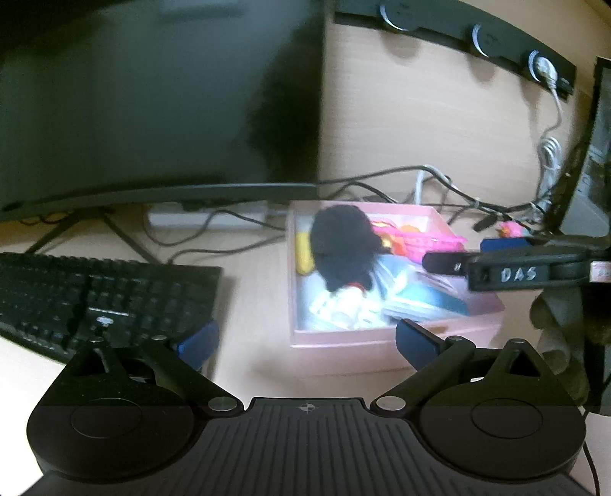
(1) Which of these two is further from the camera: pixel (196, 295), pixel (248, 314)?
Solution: pixel (248, 314)
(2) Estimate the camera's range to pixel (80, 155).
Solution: 9.8 in
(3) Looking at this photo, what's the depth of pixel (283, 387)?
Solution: 8.8 in
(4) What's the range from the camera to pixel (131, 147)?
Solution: 10.3 in
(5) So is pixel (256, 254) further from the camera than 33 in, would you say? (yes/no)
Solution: no
